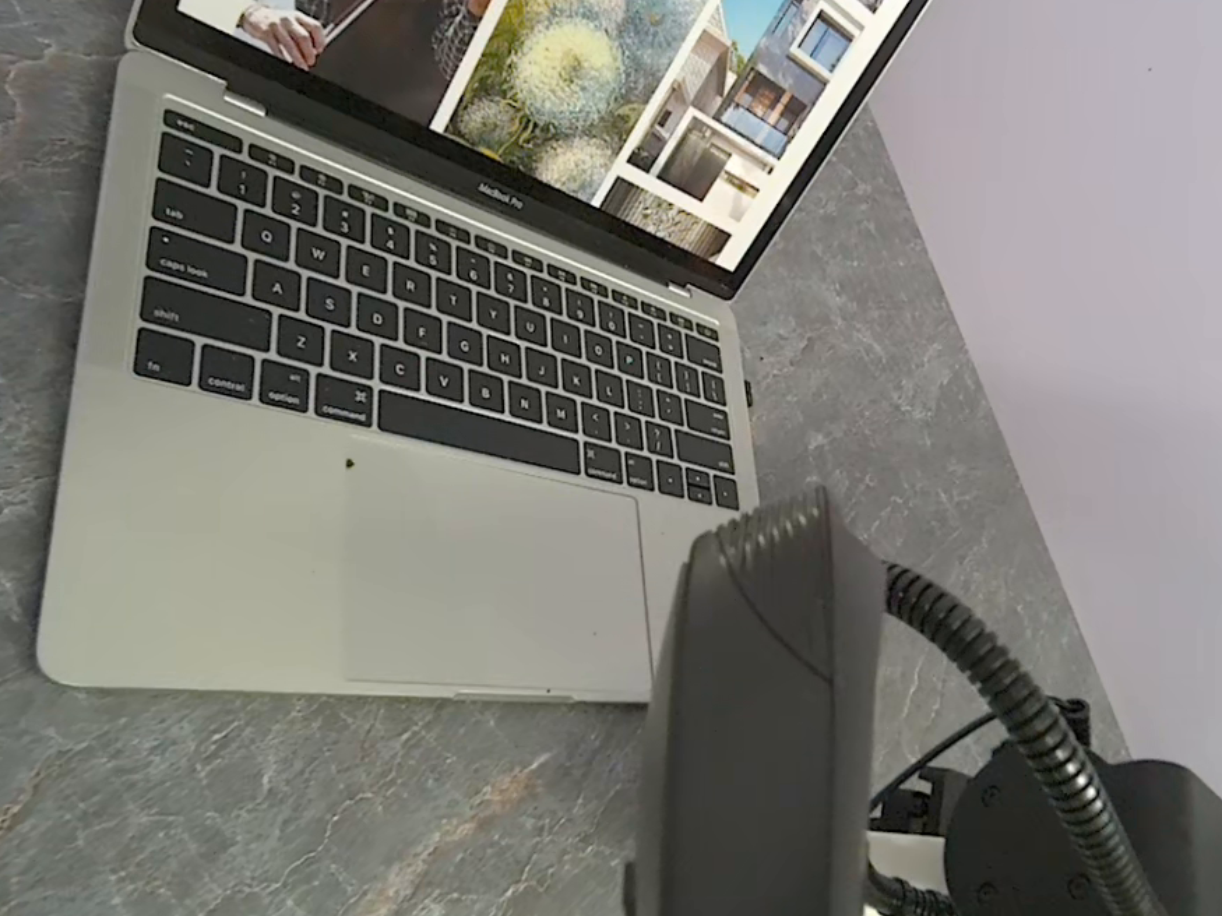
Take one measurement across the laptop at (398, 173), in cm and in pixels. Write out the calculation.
Actual size ≈ 29.7 cm
Endpoints: (116, 82), (740, 285)
Size in the image = √((740 − 116)² + (285 − 82)²) = 656 px
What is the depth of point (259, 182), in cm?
35.5
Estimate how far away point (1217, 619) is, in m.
0.72
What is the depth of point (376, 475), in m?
0.35
